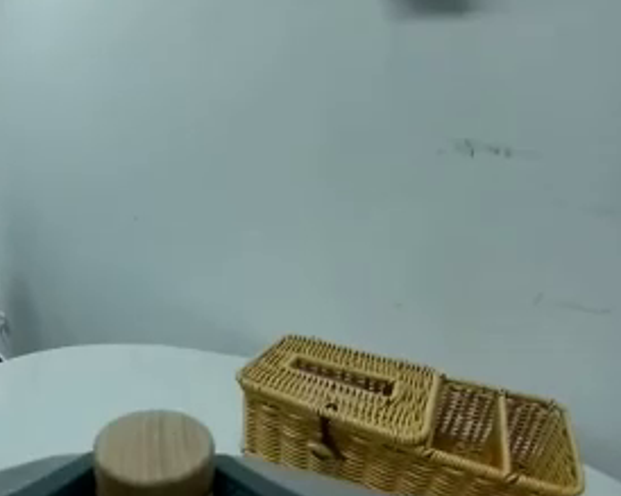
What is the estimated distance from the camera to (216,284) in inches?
22.56

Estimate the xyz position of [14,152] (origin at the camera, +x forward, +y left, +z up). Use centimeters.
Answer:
(85.1, 94.3, 36.8)

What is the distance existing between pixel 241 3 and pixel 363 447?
0.578 m

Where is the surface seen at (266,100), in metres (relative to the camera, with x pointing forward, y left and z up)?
(0.483, 0.051, 0.208)

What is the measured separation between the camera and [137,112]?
0.586 metres

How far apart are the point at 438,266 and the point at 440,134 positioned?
0.145m

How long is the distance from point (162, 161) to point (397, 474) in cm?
58.0

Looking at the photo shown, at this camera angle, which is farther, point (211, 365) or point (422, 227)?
point (211, 365)

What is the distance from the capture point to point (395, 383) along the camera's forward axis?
0.359m

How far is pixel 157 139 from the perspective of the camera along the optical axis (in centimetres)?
57.7

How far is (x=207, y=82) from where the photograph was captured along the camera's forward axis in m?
0.515

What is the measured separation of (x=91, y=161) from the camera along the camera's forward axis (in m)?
0.670

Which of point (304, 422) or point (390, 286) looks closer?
point (304, 422)

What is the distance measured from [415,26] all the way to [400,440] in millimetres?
421

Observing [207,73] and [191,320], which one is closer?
[207,73]

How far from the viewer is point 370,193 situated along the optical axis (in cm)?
44.8

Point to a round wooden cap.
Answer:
(155, 463)

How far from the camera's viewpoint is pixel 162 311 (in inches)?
25.49
